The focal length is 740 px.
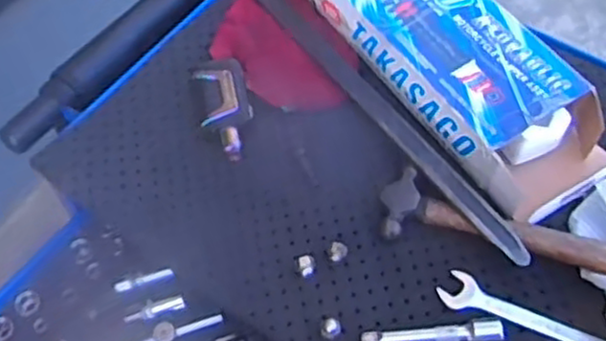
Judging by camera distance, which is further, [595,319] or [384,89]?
[384,89]

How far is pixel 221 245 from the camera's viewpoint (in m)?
0.737

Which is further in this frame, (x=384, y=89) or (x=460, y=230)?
(x=384, y=89)

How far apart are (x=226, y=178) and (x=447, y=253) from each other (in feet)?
0.767

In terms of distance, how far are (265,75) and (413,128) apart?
0.582 ft

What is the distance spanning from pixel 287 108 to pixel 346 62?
3.29 inches

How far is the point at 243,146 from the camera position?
2.543 feet

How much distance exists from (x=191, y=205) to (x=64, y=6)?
1666mm

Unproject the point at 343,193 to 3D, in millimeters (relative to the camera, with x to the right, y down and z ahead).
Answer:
(41, 22, 748)

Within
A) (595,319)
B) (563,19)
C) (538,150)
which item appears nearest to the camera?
(595,319)

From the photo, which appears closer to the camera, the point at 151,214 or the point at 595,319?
the point at 595,319

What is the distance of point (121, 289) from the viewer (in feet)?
2.572

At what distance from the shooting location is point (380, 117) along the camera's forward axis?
0.764 m

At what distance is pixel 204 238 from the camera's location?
0.743 metres

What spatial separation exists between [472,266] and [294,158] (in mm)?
210

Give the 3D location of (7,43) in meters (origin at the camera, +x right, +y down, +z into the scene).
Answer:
(-0.848, -0.365, 2.153)

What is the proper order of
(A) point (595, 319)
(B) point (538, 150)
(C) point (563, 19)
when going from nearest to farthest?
1. (A) point (595, 319)
2. (B) point (538, 150)
3. (C) point (563, 19)

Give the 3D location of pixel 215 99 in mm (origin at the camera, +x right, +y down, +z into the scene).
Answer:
(-93, -77, 796)

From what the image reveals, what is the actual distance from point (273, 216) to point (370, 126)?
0.448ft

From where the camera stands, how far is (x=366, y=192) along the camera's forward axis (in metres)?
0.742

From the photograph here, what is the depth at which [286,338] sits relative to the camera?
683 mm

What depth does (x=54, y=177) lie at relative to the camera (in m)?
0.766

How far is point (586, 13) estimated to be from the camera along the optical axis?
2075 millimetres
